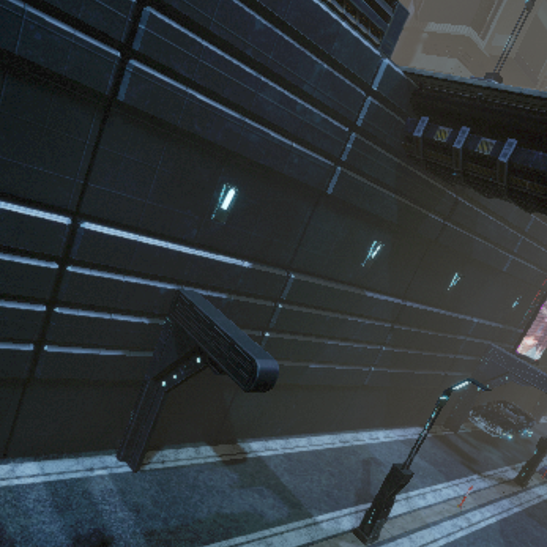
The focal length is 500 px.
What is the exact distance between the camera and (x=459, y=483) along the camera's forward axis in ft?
63.7

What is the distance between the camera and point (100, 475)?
40.1ft

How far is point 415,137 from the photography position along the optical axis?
46.2ft

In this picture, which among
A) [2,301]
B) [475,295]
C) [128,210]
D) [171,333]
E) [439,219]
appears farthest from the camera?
[475,295]

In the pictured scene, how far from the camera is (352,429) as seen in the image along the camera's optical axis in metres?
20.4

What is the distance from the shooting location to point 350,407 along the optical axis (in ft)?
63.9

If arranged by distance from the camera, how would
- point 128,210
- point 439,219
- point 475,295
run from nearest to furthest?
1. point 128,210
2. point 439,219
3. point 475,295

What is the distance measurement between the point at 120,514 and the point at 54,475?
187cm

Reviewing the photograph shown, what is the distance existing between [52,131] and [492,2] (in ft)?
151

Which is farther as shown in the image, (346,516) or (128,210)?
(346,516)

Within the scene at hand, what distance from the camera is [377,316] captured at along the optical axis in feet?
57.8

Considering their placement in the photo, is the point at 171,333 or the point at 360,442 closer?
the point at 171,333

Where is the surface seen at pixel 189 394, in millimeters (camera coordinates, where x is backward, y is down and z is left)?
(-14135, 3508, 2333)

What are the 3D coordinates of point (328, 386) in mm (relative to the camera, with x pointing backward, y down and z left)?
(-17979, 4219, -2057)

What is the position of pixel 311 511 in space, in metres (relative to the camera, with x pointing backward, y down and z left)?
(-13.94, 6.97, -1.12)

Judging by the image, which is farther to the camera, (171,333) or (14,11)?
(171,333)

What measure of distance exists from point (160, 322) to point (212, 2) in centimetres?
682

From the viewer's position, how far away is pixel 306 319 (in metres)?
15.4

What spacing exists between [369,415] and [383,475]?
3.27 meters

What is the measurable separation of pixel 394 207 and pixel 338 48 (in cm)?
521

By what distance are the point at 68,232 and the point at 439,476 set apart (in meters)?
16.6

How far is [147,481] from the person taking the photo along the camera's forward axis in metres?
12.6

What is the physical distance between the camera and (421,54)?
46468mm
